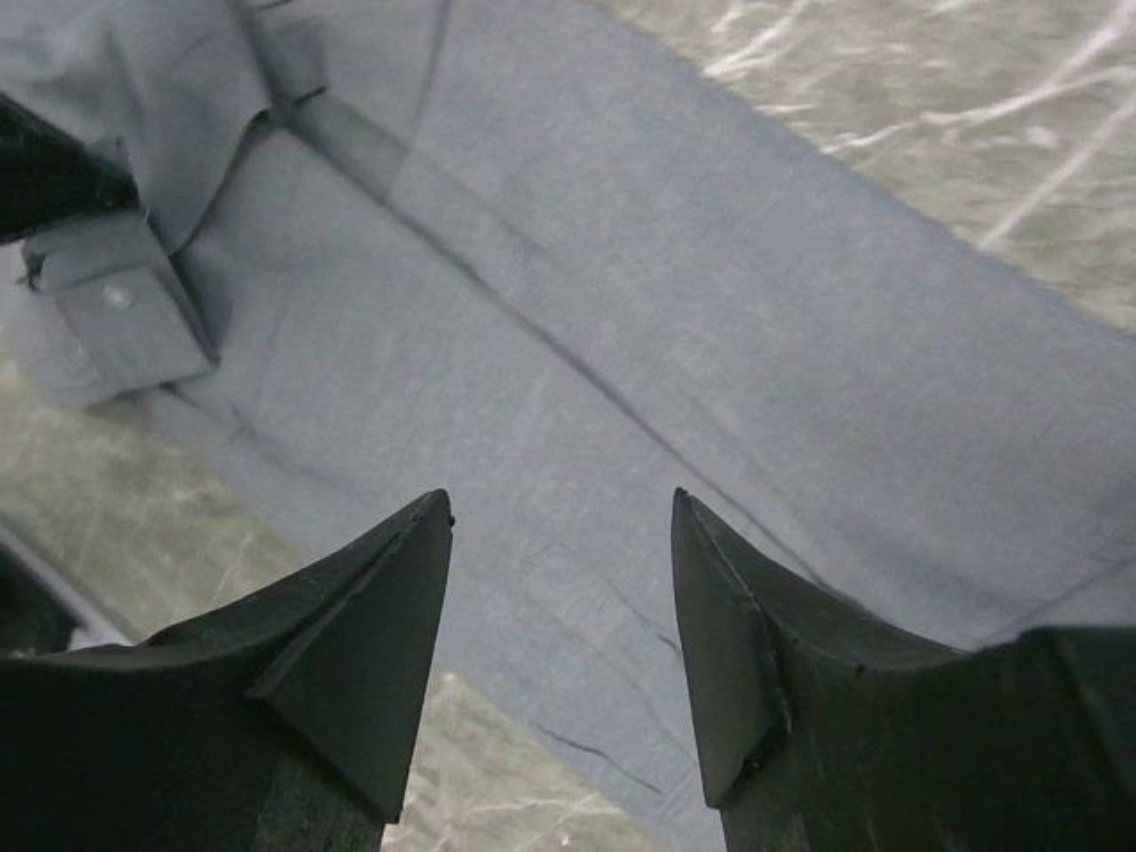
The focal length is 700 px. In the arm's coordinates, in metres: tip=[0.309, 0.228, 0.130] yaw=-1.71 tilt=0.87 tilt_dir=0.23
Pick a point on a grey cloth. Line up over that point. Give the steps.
Grey cloth: at (526, 274)
Going straight down, the gripper lands at: (697, 449)
Error right in the picture ≈ -0.068 m
Error up in the picture ≈ 0.066 m
Picture right, in the arm's axes = (cos(yaw), sin(yaw)) = (cos(-1.71), sin(-1.71)) = (-0.139, -0.990)
Picture up, in the arm's axes = (-sin(yaw), cos(yaw)) = (0.990, -0.139)
Move = error right * picture right + error up * picture up = -0.068 * (-0.139, -0.990) + 0.066 * (0.990, -0.139) = (0.075, 0.058) m
New position = tip + move = (0.309, 0.228) + (0.075, 0.058) = (0.384, 0.286) m
Length of the move = sqrt(0.075^2 + 0.058^2) = 0.095 m
Lined up before the move (within 0.02 m)? 0.095 >= 0.02, so no
